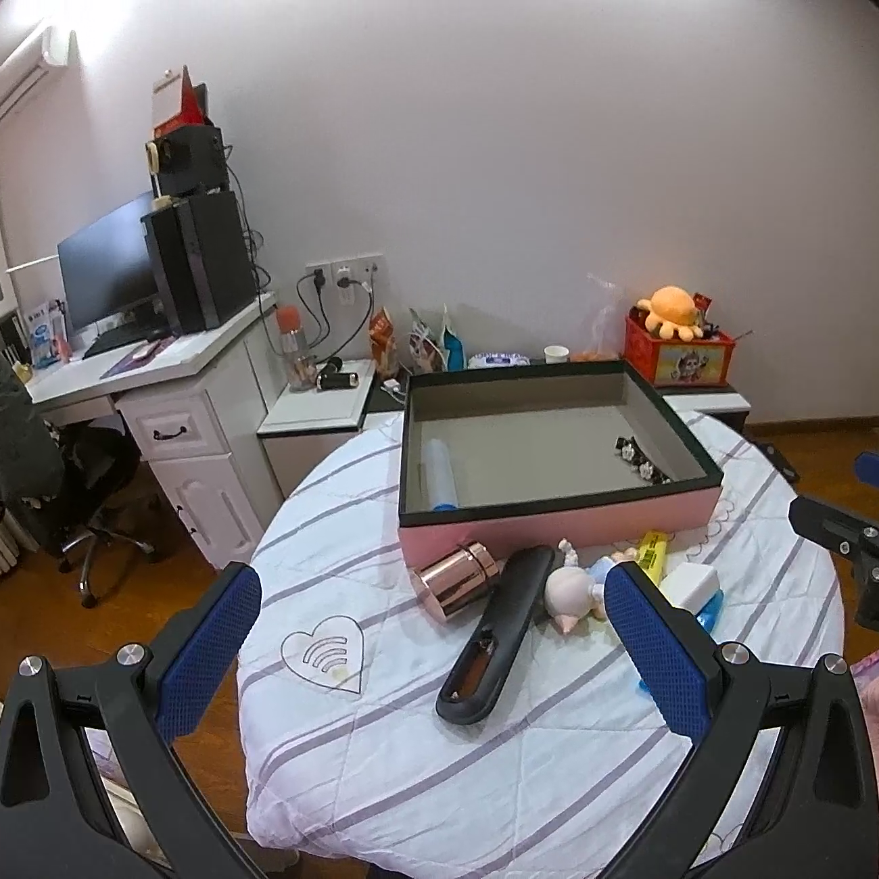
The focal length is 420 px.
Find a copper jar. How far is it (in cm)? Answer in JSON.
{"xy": [456, 587], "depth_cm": 27.3}
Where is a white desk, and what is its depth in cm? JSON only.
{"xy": [168, 372], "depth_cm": 80.1}
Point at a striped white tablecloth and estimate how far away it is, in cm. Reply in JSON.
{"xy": [412, 744], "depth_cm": 20.9}
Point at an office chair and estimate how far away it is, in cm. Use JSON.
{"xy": [103, 464], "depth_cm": 108.9}
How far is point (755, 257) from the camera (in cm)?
103.1
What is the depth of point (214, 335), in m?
0.905
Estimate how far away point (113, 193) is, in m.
0.965
